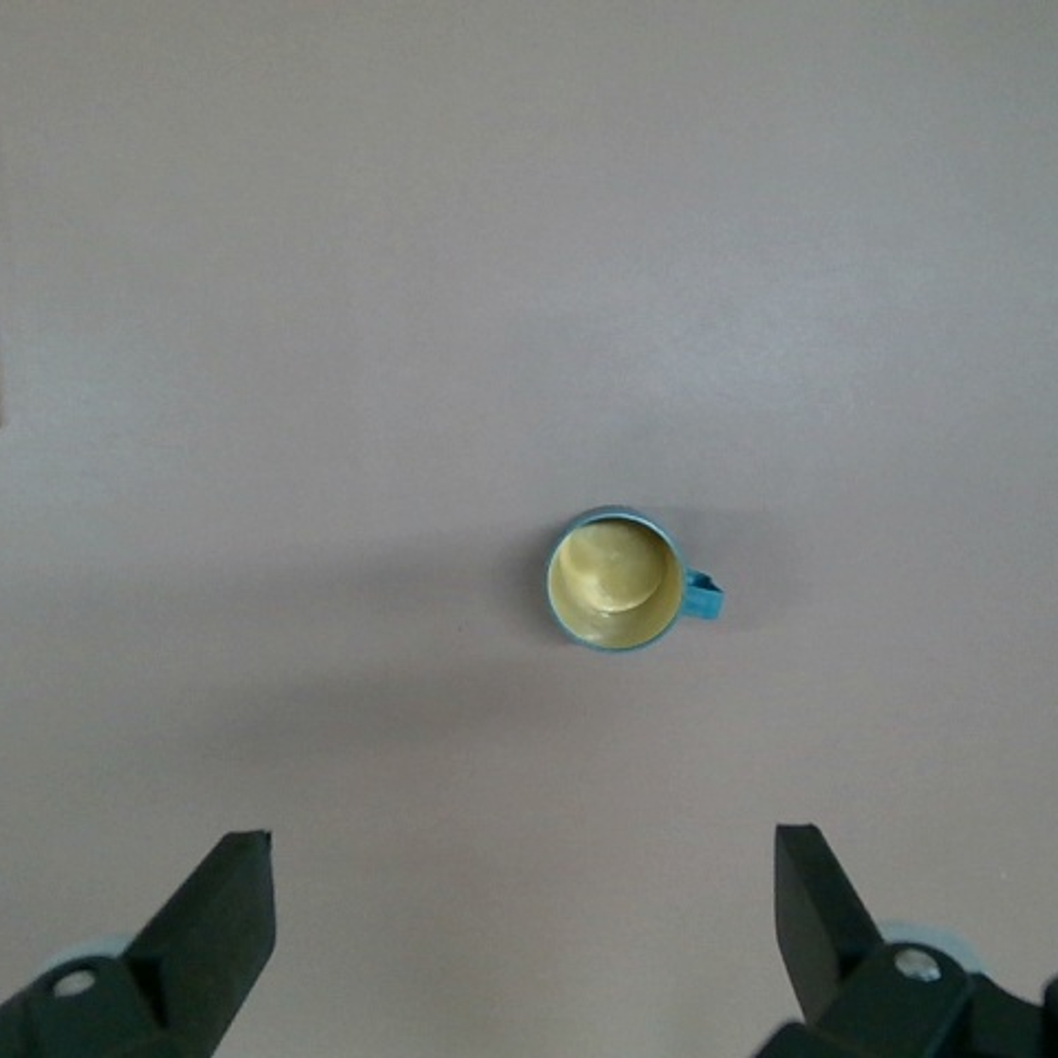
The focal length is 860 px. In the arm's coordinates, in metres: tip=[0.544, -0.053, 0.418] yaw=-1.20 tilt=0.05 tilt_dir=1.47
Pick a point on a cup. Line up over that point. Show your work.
Cup: pixel (622, 585)
Where the gripper would land: (585, 563)
Error right in the image ≈ 0.025 m
Error up in the image ≈ -0.016 m
Image right, in the arm's axes = (cos(yaw), sin(yaw)) = (cos(-1.20), sin(-1.20)) = (0.362, -0.932)
Image up, in the arm's axes = (-sin(yaw), cos(yaw)) = (0.932, 0.362)
Move = error right × image right + error up × image up = 0.025 × (0.362, -0.932) + (-0.016) × (0.932, 0.362) = (-0.006, -0.029) m
New position = tip + move = (0.544, -0.053) + (-0.006, -0.029) = (0.538, -0.082) m
Length of the move = √((-0.006)² + (-0.029)²) = 0.030 m
Already lined up (within 0.02 m)? 0.030 ≥ 0.02, so no
